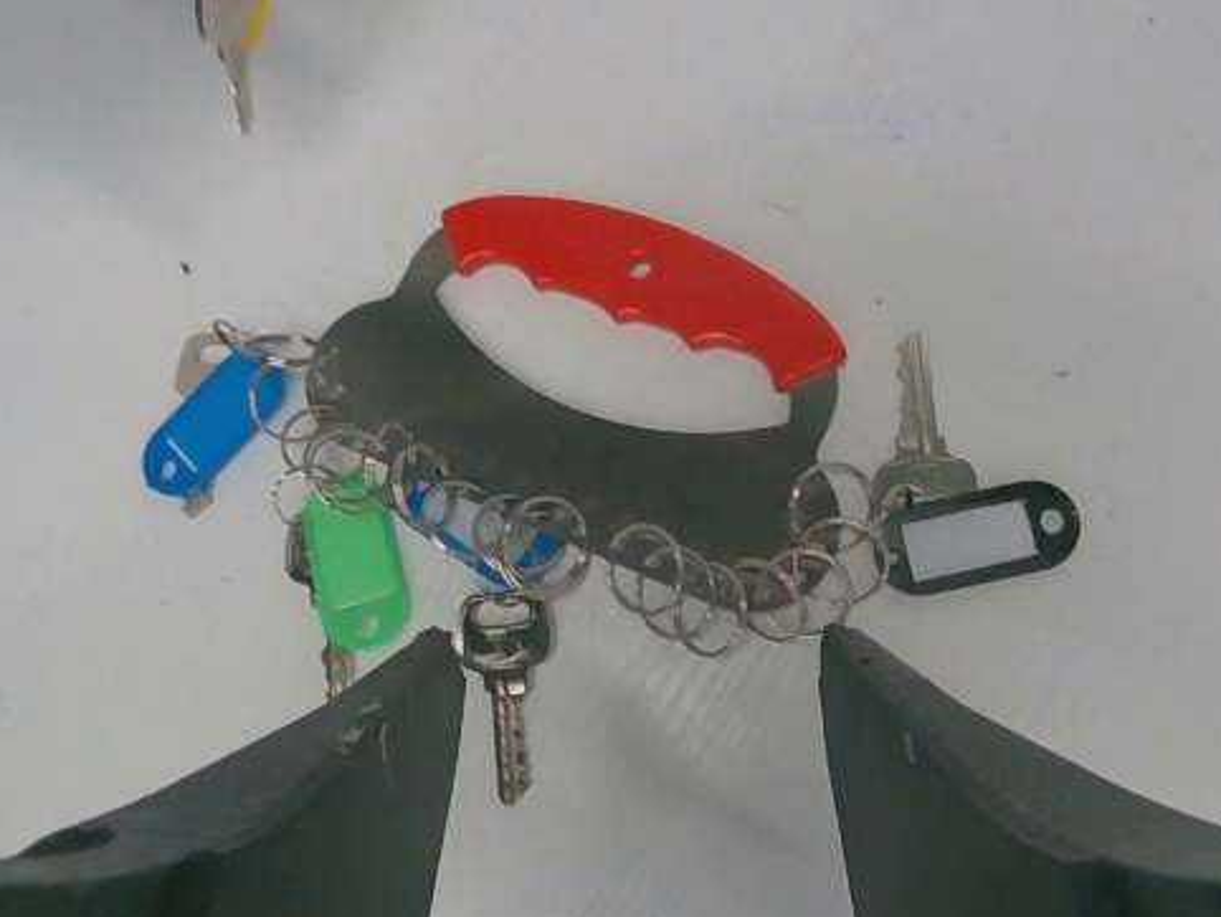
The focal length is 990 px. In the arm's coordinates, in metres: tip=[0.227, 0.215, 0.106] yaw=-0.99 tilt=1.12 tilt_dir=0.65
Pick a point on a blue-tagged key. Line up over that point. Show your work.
Blue-tagged key: pixel (236, 396)
Where the gripper would land: (703, 697)
Gap right in the picture ≈ -0.126 m
Gap up in the picture ≈ 0.083 m
Picture right, in the arm's axes = (cos(yaw), sin(yaw)) = (cos(-0.99), sin(-0.99)) = (0.549, -0.836)
Picture up, in the arm's axes = (-sin(yaw), cos(yaw)) = (0.836, 0.549)
Move = gap right × picture right + gap up × picture up = -0.126 × (0.549, -0.836) + 0.083 × (0.836, 0.549) = (0.000, 0.151) m
New position = tip + move = (0.227, 0.215) + (0.000, 0.151) = (0.227, 0.366) m
Distance to move = √(0.000² + 0.151²) = 0.151 m
Lined up already (within 0.02 m)? 0.151 ≥ 0.02, so no
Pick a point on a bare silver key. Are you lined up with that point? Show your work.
Bare silver key: pixel (507, 632)
Where the gripper would land: (703, 697)
Gap right in the picture ≈ -0.050 m
Gap up in the picture ≈ 0.017 m
Picture right, in the arm's axes = (cos(yaw), sin(yaw)) = (cos(-0.99), sin(-0.99)) = (0.549, -0.836)
Picture up, in the arm's axes = (-sin(yaw), cos(yaw)) = (0.836, 0.549)
Move = gap right × picture right + gap up × picture up = -0.050 × (0.549, -0.836) + 0.017 × (0.836, 0.549) = (-0.013, 0.051) m
New position = tip + move = (0.227, 0.215) + (-0.013, 0.051) = (0.214, 0.266) m
Distance to move = √((-0.013)² + 0.051²) = 0.053 m
Lined up (within 0.02 m)? 0.053 ≥ 0.02, so no
